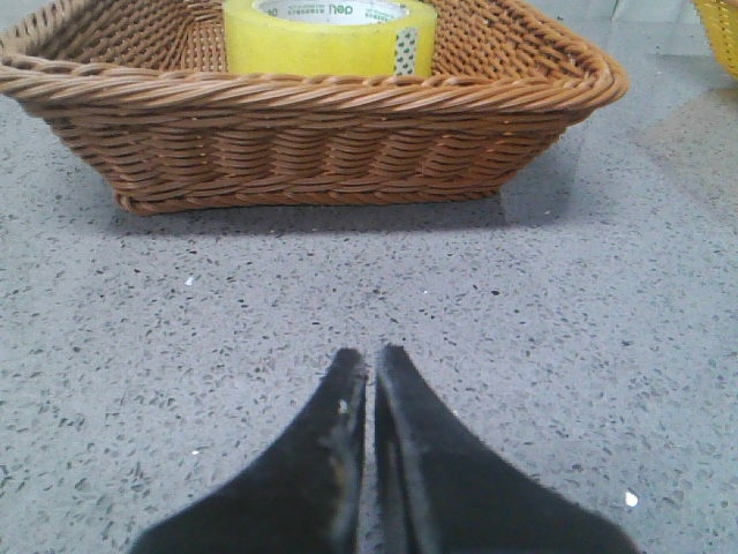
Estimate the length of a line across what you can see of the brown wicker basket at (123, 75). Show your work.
Real size ≈ 20.0 cm
Opposite edges: (24, 107), (599, 107)
Size in the image = 599 - 24 = 575 px
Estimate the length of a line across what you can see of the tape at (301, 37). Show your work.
Real size ≈ 10.2 cm
Opposite edges: (226, 38), (434, 38)
Size in the image = 434 - 226 = 208 px
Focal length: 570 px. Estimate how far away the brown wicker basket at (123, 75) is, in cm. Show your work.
Depth = focal length * real size / size in the image = 570 * 20.0 / 575 = 19.8 cm
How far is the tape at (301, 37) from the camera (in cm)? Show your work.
Depth = focal length * real size / size in the image = 570 * 10.2 / 208 = 28.0 cm
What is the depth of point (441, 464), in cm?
6.8
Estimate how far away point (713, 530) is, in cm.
14.2
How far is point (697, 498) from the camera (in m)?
0.149
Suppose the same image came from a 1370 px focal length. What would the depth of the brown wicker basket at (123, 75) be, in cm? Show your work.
Depth = focal length * real size / size in the image = 1370 * 20.0 / 575 = 47.7 cm
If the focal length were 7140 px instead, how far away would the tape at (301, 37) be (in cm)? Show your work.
Depth = focal length * real size / size in the image = 7140 * 10.2 / 208 = 350.1 cm
